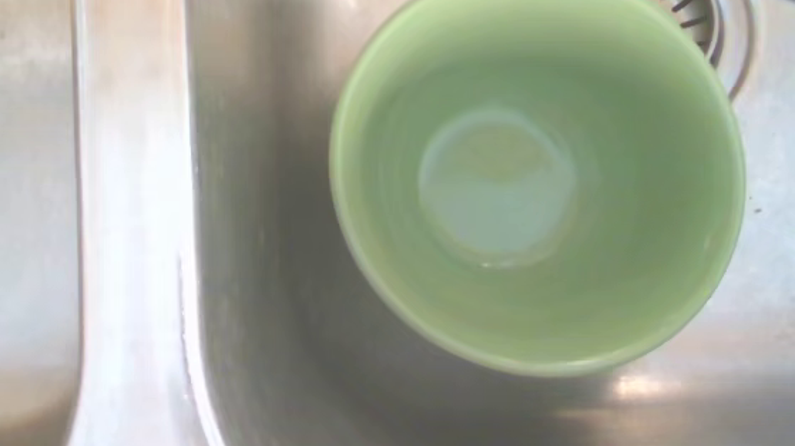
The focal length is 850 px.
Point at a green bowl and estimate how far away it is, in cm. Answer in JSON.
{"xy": [537, 168], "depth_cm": 40.6}
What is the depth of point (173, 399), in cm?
20.8
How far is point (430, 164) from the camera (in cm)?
40.4
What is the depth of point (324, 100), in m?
0.42
